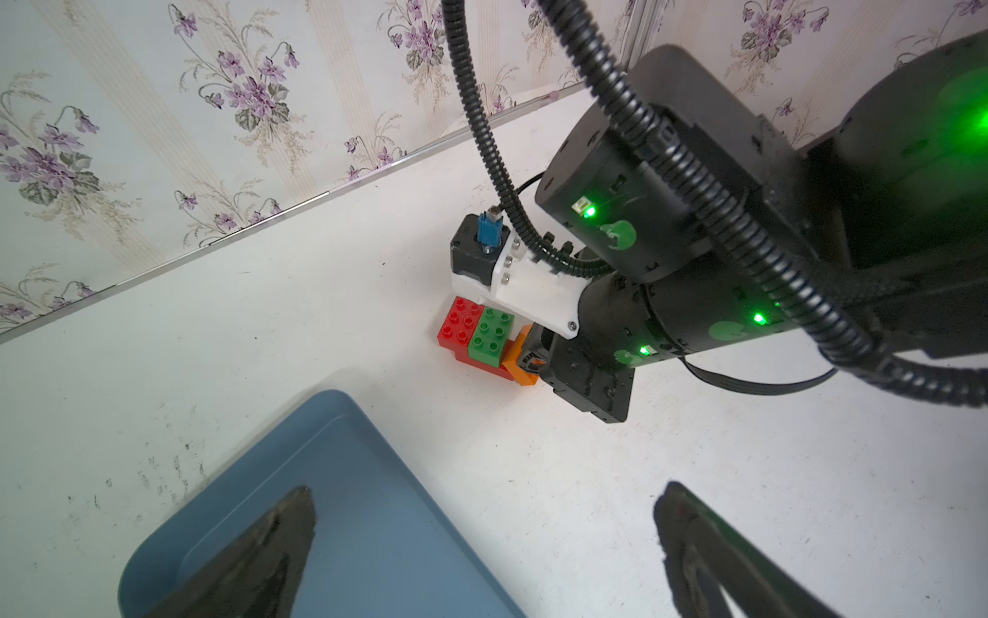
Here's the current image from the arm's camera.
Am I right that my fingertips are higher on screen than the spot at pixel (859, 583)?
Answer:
yes
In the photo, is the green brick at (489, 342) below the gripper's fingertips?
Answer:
no
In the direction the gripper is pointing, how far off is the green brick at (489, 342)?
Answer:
0.217m
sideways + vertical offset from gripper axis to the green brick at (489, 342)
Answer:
right 0.001m, then down 0.091m
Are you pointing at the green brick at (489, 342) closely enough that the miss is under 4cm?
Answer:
no
